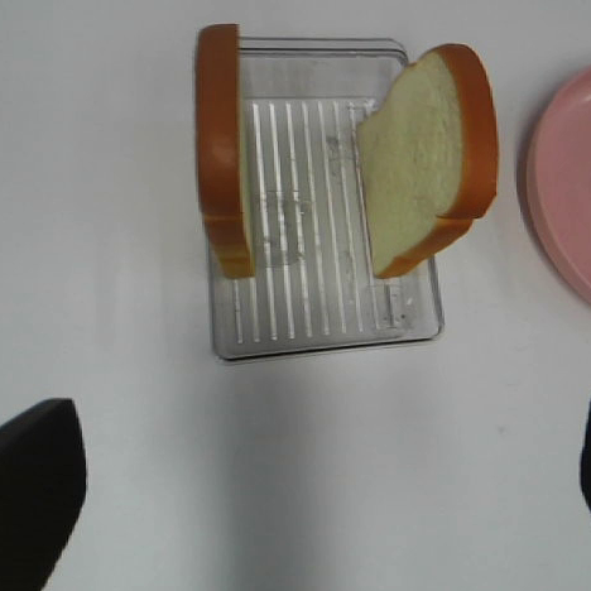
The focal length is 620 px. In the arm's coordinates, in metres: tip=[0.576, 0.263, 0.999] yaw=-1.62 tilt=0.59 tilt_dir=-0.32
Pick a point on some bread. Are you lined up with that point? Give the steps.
Bread: pixel (429, 144)
Spot straight below the gripper: (243, 415)
Error right in the picture ~ 0.083 m
Error up in the picture ~ 0.138 m
Picture right, in the arm's axes = (cos(yaw), sin(yaw)) = (cos(-1.62), sin(-1.62)) = (-0.049, -0.999)
Picture up, in the arm's axes = (-sin(yaw), cos(yaw)) = (0.999, -0.049)
Move = error right * picture right + error up * picture up = 0.083 * (-0.049, -0.999) + 0.138 * (0.999, -0.049) = (0.134, -0.090) m
New position = tip + move = (0.576, 0.263) + (0.134, -0.090) = (0.710, 0.173) m
Length of the move = sqrt(0.134**2 + (-0.090)**2) = 0.161 m
Lined up (within 0.02 m)? 0.161 >= 0.02, so no
